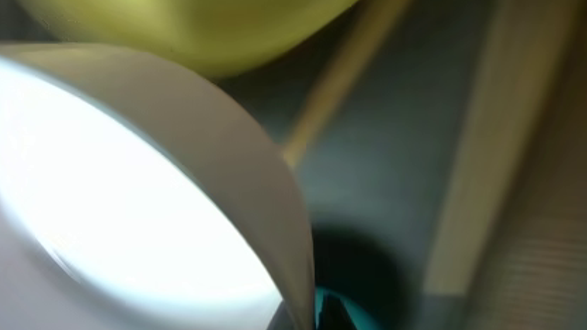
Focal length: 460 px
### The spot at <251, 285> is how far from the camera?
Around 0.137 m.

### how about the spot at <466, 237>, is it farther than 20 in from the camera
Nope.

